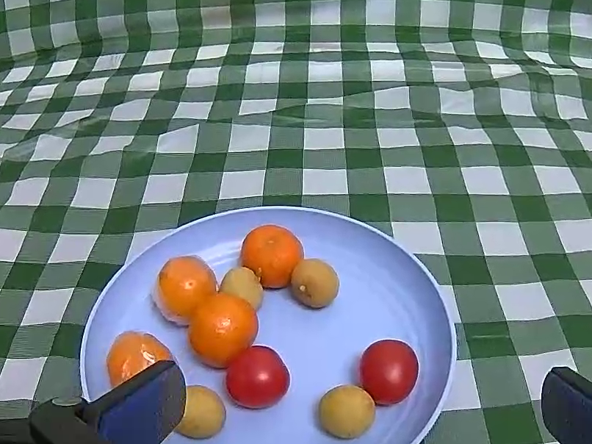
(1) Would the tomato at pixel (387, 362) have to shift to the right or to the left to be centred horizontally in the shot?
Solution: left
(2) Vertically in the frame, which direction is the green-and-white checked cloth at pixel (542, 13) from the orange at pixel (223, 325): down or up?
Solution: up
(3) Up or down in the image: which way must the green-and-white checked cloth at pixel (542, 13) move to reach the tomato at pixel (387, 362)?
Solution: down
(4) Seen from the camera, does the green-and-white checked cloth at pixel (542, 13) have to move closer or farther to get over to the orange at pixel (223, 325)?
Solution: closer
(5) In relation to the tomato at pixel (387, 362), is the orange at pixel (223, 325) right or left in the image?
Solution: left
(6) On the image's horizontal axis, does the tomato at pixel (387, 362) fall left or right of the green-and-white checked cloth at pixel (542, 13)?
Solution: left
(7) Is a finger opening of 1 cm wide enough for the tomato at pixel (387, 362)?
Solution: No.
